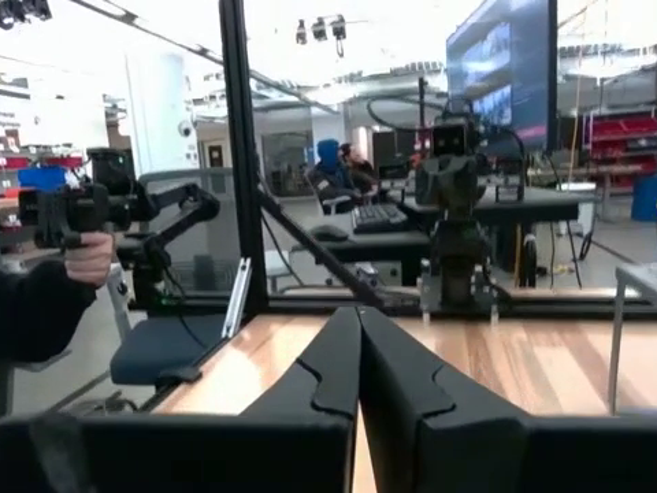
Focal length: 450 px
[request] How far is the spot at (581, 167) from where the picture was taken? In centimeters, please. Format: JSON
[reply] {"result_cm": 543.6}
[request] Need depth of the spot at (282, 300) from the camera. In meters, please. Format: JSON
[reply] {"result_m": 0.851}
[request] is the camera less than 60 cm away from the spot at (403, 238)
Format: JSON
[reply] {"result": false}
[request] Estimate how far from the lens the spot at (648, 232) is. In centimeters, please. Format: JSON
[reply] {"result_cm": 509.0}
